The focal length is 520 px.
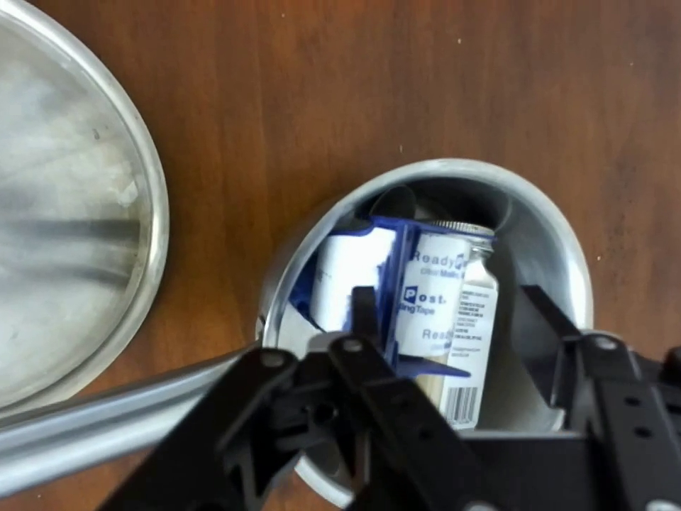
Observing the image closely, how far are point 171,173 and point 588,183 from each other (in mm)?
254

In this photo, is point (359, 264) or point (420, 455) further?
point (359, 264)

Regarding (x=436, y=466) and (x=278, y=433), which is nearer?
(x=436, y=466)

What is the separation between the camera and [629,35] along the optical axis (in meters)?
0.325

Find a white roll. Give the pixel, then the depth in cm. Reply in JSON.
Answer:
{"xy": [428, 283], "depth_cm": 19.4}

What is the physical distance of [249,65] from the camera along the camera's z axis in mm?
253

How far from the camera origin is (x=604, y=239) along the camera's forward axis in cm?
34.4

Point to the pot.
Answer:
[556,213]

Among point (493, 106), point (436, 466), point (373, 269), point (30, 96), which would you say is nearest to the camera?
point (436, 466)

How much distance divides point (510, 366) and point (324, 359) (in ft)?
0.500

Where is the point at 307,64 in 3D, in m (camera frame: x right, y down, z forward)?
(-0.016, -0.096, 0.262)

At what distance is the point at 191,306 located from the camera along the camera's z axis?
0.261 metres

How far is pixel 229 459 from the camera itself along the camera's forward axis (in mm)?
90

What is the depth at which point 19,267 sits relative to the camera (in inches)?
9.03

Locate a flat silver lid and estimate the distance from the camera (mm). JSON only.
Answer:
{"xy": [25, 178], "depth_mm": 225}

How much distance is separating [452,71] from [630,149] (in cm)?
14.3

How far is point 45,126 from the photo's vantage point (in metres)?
0.225

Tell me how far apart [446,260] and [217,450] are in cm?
12.5

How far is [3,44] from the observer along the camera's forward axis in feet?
0.705

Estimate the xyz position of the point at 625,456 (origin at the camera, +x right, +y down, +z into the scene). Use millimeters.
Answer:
(44, 31, 79)
